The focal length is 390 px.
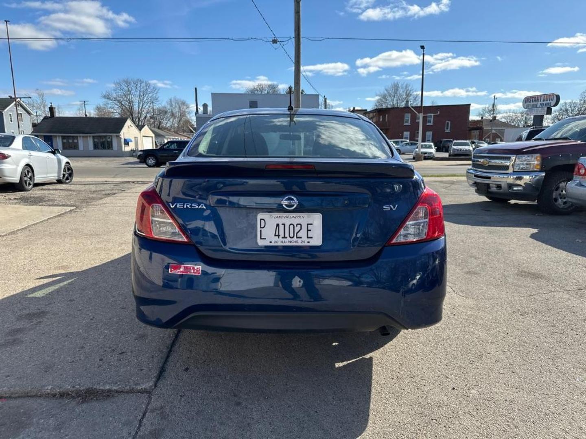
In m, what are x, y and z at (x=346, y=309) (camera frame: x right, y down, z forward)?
(0.29, 0.49, 2.11)

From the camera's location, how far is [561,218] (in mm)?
7355

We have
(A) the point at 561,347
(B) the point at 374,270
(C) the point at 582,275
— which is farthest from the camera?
(C) the point at 582,275

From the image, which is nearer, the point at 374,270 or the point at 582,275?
the point at 374,270

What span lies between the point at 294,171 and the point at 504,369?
1.93 meters

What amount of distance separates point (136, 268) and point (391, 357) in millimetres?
1812

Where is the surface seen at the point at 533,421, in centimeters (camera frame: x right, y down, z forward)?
(129, 108, 209)

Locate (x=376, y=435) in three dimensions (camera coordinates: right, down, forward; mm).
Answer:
(430, 1111, 2004)

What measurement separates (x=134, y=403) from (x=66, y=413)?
0.35 metres

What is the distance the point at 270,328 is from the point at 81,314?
201 centimetres

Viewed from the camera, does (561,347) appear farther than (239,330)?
Yes

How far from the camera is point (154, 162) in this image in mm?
24781

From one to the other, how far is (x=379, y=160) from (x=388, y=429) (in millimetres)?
1541

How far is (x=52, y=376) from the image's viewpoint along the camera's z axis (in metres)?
2.43

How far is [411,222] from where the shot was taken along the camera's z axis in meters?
2.20

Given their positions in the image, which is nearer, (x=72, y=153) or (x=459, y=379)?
(x=459, y=379)

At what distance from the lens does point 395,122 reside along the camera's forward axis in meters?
62.1

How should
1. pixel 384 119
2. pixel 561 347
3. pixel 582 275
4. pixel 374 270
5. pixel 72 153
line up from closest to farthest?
1. pixel 374 270
2. pixel 561 347
3. pixel 582 275
4. pixel 72 153
5. pixel 384 119

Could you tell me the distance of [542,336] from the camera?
9.87 feet

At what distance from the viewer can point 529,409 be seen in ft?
7.19

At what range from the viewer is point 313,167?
216cm

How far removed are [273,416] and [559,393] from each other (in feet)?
5.59

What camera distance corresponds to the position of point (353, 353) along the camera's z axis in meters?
2.80
